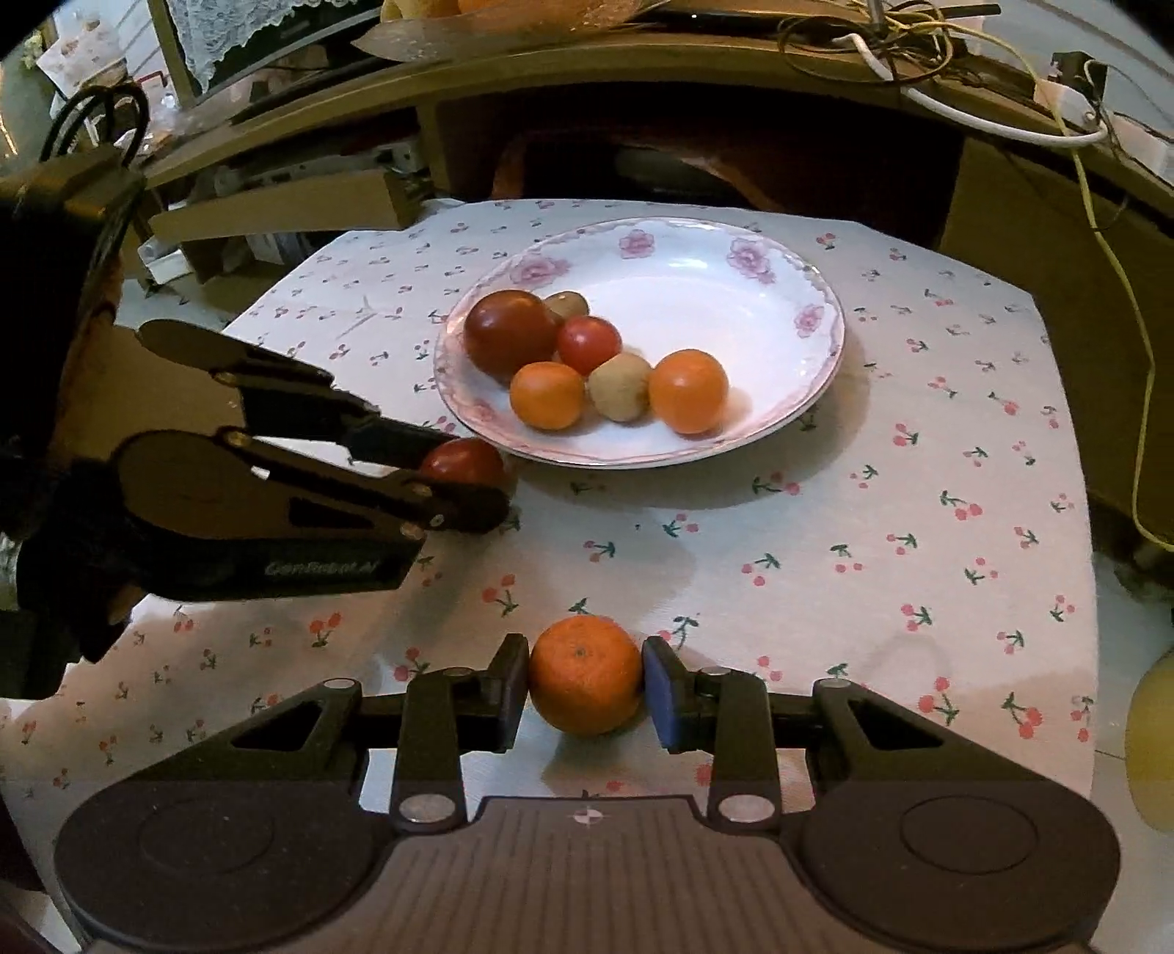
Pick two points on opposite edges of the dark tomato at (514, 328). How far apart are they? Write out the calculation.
True span: about 4.0 cm
Edges: (466, 352), (548, 312)
Span in the image = sqrt((548 - 466)^2 + (352 - 312)^2) = 91 px
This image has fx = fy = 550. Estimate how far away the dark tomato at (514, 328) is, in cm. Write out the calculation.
Depth = focal length * true span / span in the image = 550 * 4.0 / 91 = 24.2 cm
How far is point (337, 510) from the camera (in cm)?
12.8
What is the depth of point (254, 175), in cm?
47.8
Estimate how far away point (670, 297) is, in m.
0.27
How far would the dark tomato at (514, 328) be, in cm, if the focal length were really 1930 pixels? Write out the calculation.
Depth = focal length * true span / span in the image = 1930 * 4.0 / 91 = 84.8 cm
